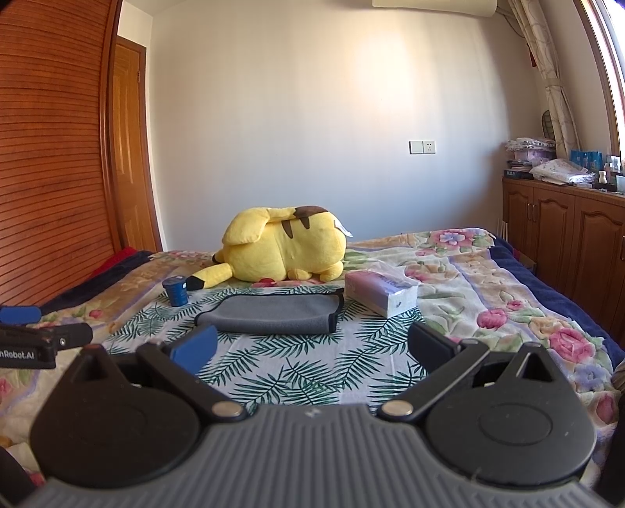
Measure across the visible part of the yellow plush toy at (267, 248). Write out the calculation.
Physical span ≈ 20.9 cm
Endpoints: (265, 208), (270, 278)
Span in the image = √((270 - 265)² + (278 - 208)²) = 70 px
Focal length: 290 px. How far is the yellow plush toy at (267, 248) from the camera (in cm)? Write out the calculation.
Depth = focal length · physical span / span in the image = 290 · 20.9 / 70 = 86.6 cm
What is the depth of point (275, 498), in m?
0.03
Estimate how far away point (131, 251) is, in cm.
100.1
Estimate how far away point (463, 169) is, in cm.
159.8
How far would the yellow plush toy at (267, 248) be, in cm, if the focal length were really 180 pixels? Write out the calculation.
Depth = focal length · physical span / span in the image = 180 · 20.9 / 70 = 53.7 cm
